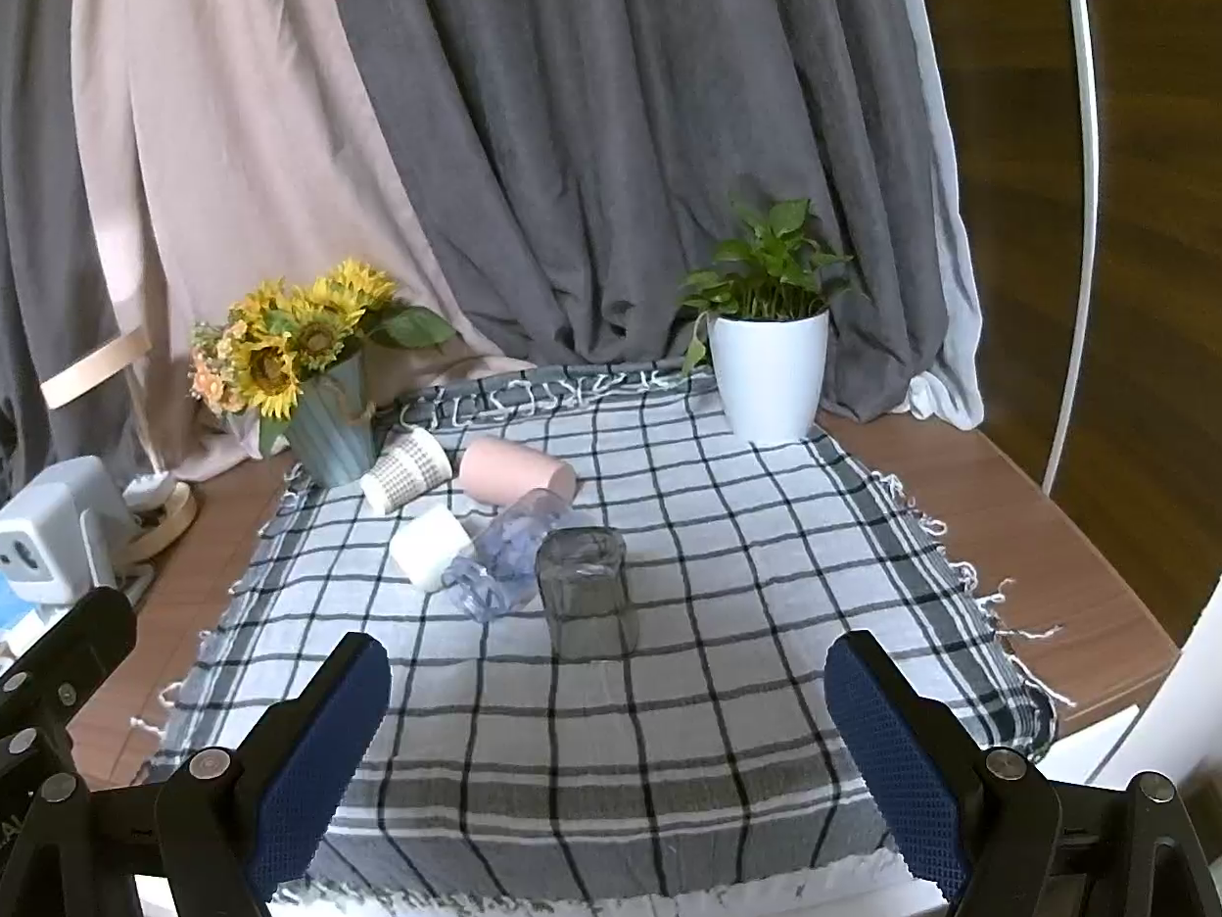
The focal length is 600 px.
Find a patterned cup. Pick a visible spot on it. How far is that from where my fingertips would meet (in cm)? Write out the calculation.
Where the fingertips would meet: at (609, 638), depth ~ 12.9 cm
Patterned cup: at (404, 468), depth ~ 66.3 cm
Ahead = object depth - fingertip depth = 66.3 - 12.9 = 53.4 cm
Right of the fingertips ~ -23.0 cm
Down from the fingertips ~ -4.1 cm
Total distance = sqrt(ahead**2 + right**2 + down**2) = sqrt(53.4**2 + (-23.0)**2 + (-4.1)**2) = 58.3 cm
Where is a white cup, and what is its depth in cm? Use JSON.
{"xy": [432, 550], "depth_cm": 52.0}
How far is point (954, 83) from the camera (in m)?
0.507
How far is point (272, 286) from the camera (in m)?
0.643
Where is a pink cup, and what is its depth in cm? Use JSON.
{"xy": [515, 473], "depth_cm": 60.7}
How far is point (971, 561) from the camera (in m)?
0.474
